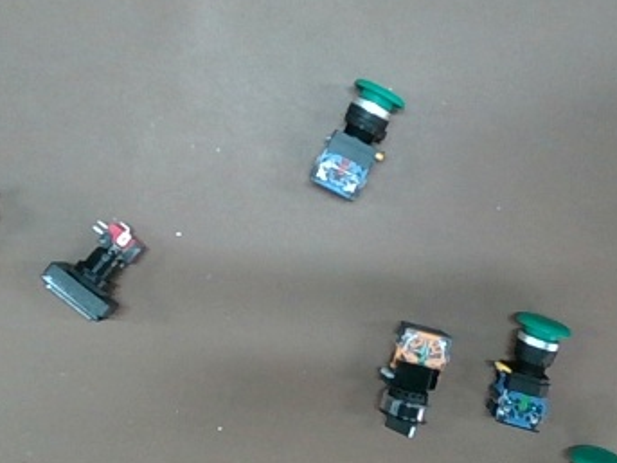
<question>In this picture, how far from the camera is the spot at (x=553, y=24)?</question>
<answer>48.8 cm</answer>
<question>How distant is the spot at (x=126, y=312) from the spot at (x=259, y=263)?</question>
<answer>10.2 cm</answer>
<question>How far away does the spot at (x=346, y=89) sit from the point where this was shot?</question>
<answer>48.9 cm</answer>
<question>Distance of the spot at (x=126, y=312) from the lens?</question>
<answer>49.9 cm</answer>
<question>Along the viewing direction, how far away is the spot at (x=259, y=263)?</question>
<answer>49.8 cm</answer>
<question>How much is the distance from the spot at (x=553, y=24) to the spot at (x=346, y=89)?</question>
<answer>15.3 cm</answer>
